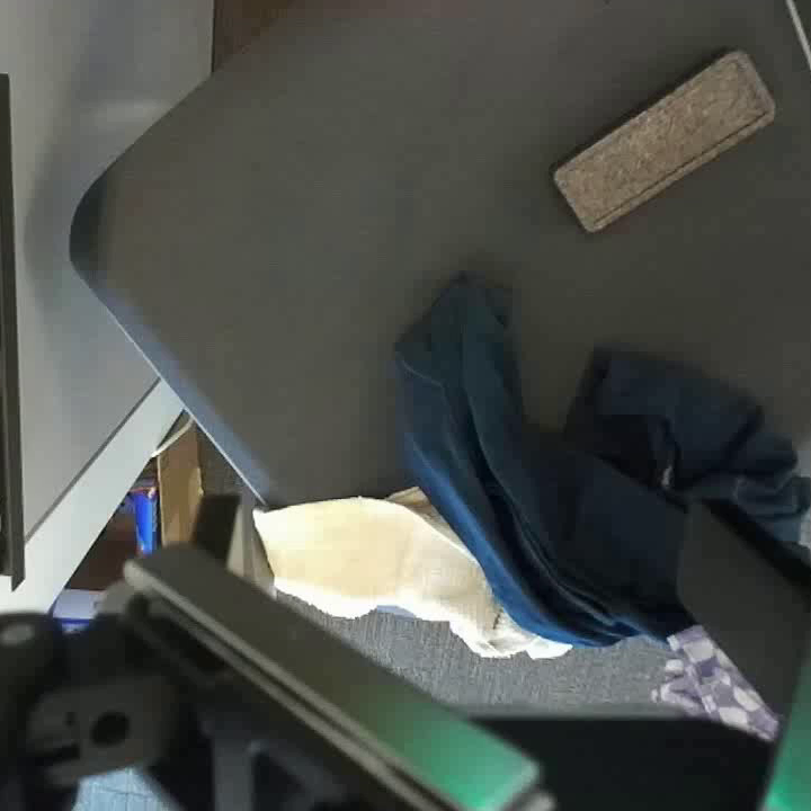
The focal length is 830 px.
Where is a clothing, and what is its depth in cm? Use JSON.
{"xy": [367, 553], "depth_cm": 65.7}
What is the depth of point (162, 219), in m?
0.60
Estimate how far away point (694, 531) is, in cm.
15.8
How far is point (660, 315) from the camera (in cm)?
55.6
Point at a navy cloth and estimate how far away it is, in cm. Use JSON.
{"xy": [558, 502], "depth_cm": 59.5}
